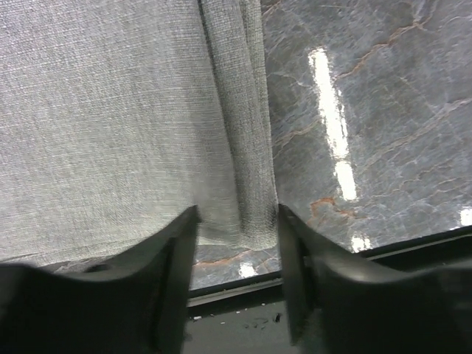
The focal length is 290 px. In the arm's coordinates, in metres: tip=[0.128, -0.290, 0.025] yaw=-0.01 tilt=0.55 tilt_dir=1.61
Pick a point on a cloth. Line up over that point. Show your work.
Cloth: at (135, 108)
Going straight down, the gripper lands at: (237, 207)
Gap right in the image ~ -0.052 m
Gap up in the image ~ 0.052 m
Image right, in the arm's axes = (cos(yaw), sin(yaw)) = (cos(-0.01), sin(-0.01)) = (1.000, -0.010)
Image up, in the arm's axes = (-sin(yaw), cos(yaw)) = (0.010, 1.000)
Move = gap right * image right + gap up * image up = -0.052 * (1.000, -0.010) + 0.052 * (0.010, 1.000) = (-0.051, 0.053) m
Target = tip + move = (0.128, -0.290) + (-0.051, 0.053) = (0.077, -0.237) m
Length of the move = sqrt((-0.051)**2 + 0.053**2) = 0.074 m
Lined up before moving (within 0.02 m)? 0.074 >= 0.02, so no
